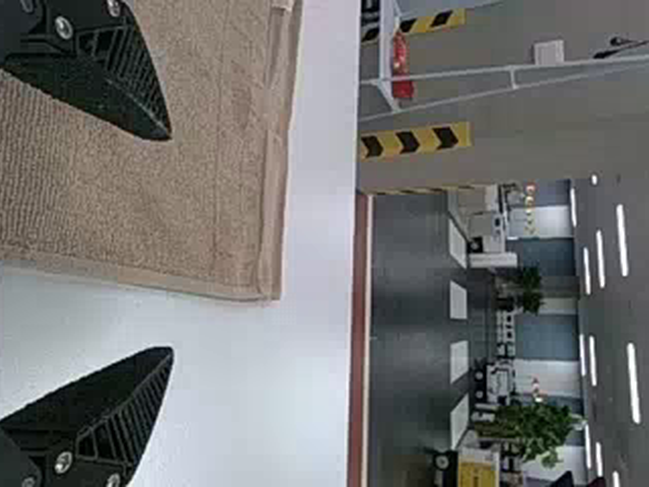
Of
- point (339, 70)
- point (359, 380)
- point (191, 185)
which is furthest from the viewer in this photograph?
point (359, 380)

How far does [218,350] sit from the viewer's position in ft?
1.091

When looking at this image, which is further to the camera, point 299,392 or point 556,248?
point 556,248

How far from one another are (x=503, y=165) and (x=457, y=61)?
2.031 feet

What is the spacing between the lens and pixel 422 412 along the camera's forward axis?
178.09 inches

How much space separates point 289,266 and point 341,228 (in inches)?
5.72

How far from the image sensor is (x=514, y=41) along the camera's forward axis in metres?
2.039

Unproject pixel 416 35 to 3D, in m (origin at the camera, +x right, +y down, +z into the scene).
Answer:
(0.481, -1.080, 2.256)

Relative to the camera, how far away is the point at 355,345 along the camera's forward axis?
2906mm

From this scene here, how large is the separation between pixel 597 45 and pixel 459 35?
0.625 metres

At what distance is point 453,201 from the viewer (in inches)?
260.17

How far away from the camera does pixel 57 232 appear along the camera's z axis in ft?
0.726

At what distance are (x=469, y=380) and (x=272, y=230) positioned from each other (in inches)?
326.55

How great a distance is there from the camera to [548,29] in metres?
1.980

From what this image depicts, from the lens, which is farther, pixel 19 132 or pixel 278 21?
pixel 278 21

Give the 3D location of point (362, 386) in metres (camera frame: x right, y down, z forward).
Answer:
(0.255, 0.961, 2.952)

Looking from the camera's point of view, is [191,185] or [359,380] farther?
[359,380]

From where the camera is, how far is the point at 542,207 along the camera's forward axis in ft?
41.991

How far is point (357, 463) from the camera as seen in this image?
2.840m

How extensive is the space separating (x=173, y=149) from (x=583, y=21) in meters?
2.274

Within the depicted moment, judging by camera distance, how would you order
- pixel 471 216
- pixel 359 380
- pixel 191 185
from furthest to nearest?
pixel 471 216 → pixel 359 380 → pixel 191 185

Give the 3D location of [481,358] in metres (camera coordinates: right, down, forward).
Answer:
(3.496, 2.549, 9.628)

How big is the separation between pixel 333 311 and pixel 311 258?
0.084 meters
